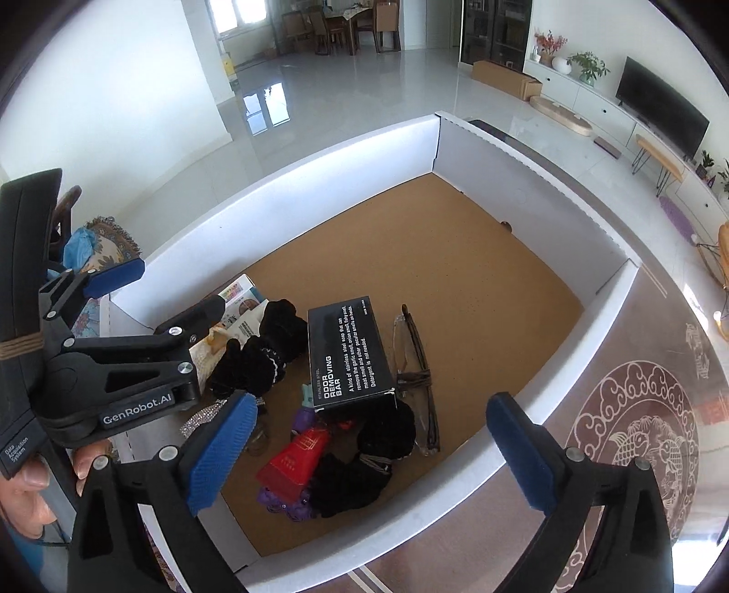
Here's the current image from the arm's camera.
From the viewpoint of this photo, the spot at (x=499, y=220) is 33.0 cm away.
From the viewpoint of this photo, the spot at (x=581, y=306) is 27.1 cm away.
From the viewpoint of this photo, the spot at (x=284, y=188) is 26.6 cm away.
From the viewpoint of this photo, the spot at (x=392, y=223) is 33.7 cm away.
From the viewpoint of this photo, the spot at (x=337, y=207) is 33.8 cm away.
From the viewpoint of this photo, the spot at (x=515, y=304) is 27.9 cm away.
